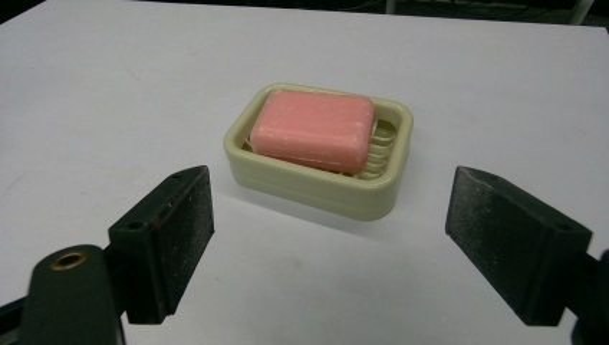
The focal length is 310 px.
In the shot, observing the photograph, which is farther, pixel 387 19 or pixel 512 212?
pixel 387 19

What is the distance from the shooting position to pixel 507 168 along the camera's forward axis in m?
0.217

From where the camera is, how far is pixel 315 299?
6.89 inches

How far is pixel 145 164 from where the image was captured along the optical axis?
0.255 metres

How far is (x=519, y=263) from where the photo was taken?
0.239 ft

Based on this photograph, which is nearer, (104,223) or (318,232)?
(318,232)

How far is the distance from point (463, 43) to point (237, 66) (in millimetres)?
237

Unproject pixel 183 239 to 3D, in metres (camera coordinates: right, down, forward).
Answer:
(-0.030, 0.017, 0.078)

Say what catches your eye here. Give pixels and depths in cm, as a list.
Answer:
- cream soap dish (316, 181): 19.2 cm

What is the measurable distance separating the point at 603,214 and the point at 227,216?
236 mm

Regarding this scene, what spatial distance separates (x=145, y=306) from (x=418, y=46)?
1.115 feet

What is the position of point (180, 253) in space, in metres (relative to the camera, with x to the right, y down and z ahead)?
(-0.030, 0.020, 0.077)

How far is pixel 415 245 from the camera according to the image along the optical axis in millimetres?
189

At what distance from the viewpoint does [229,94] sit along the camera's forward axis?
12.00 inches

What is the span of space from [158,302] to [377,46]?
0.329 metres

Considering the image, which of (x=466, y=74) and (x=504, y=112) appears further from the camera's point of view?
(x=466, y=74)

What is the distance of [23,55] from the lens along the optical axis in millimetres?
400

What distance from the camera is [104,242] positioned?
21.3cm
